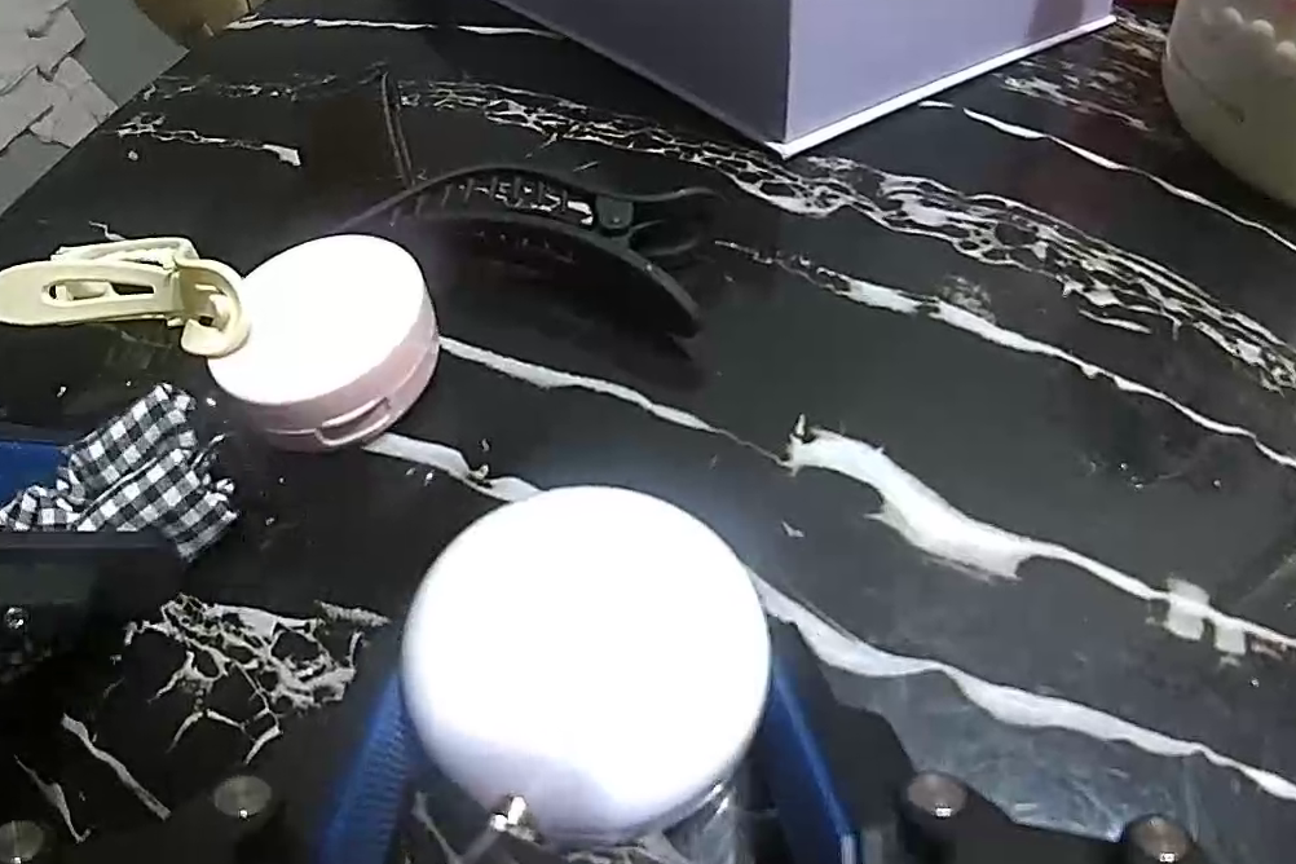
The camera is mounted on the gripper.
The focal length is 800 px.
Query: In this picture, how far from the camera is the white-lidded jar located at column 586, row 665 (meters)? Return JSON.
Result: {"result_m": 0.093}
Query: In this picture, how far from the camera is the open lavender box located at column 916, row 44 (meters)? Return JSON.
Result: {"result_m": 0.210}
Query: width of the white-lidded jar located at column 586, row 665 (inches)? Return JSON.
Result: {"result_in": 1.9}
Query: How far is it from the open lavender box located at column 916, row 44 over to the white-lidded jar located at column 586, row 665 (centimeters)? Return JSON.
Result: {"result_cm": 21.5}
